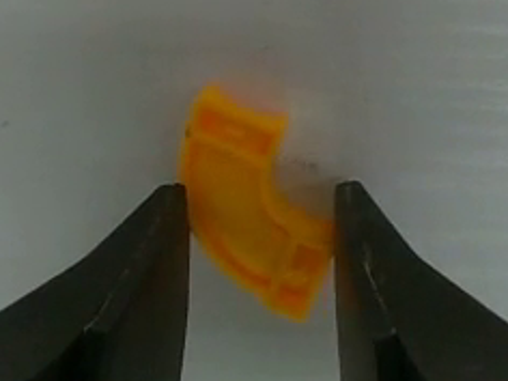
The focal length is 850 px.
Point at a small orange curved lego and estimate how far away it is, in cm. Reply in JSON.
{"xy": [242, 192], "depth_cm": 15.1}
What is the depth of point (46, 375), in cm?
7.0
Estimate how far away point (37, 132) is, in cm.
15.8
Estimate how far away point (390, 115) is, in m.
0.15
